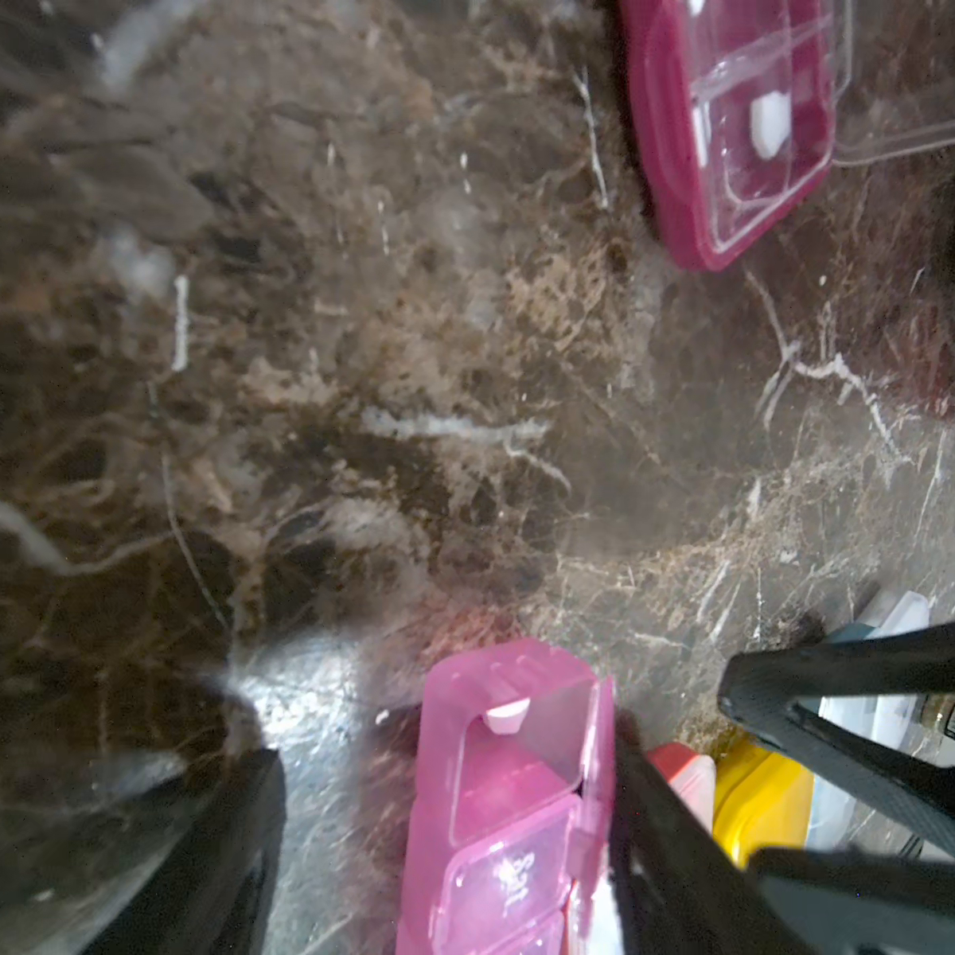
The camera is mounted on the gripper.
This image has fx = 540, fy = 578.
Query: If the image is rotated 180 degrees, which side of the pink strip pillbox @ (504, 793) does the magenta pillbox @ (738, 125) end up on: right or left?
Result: left
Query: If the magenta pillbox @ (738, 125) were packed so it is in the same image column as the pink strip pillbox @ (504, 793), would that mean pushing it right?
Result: no
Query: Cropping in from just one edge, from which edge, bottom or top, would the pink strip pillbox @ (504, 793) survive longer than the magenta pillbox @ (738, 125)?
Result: top
